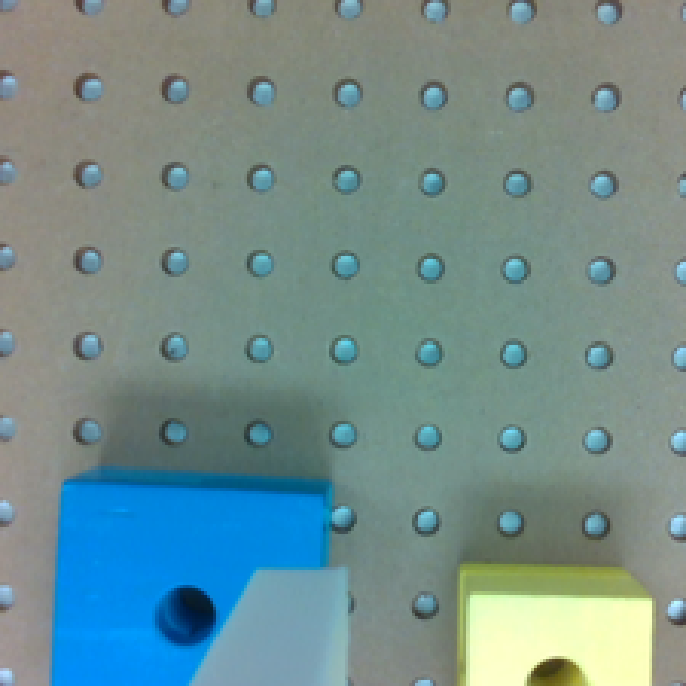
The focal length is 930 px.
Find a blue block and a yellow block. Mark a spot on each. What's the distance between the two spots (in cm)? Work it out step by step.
Blue block: at (163, 547), depth: about 24.5 cm
Yellow block: at (553, 638), depth: about 24.5 cm
Gap across the image: about 10.4 cm
Depth gap = 24.5 - 24.5 = 0.0 cm
Distance = sqrt(gap across the image^2 + depth gap^2) = sqrt(10.4^2 + 0.0^2) = 10.4 cm
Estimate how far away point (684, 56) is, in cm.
27.2
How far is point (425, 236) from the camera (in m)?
0.273
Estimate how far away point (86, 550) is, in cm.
24.5
